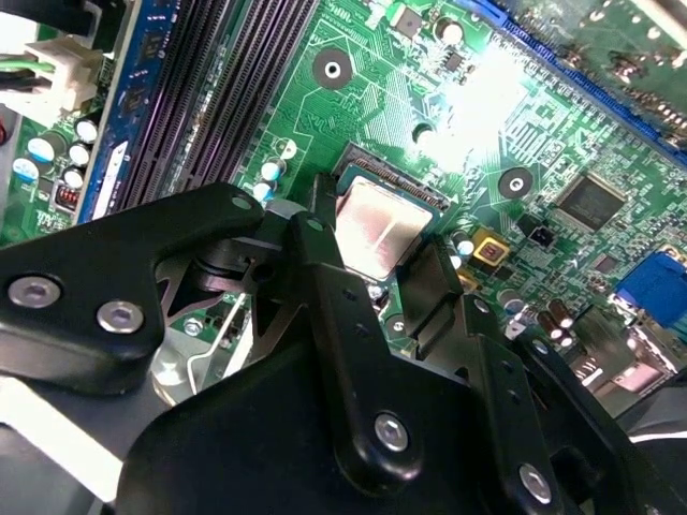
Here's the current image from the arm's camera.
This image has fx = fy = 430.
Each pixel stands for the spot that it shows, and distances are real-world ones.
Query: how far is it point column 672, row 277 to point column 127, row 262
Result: 182 mm.
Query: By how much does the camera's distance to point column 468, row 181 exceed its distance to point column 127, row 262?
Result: 76 mm.
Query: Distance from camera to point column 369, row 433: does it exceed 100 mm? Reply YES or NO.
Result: NO.
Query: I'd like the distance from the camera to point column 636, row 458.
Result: 91 mm.
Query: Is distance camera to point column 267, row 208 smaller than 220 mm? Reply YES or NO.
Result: YES.
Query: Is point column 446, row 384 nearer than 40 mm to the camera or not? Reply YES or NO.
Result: NO.
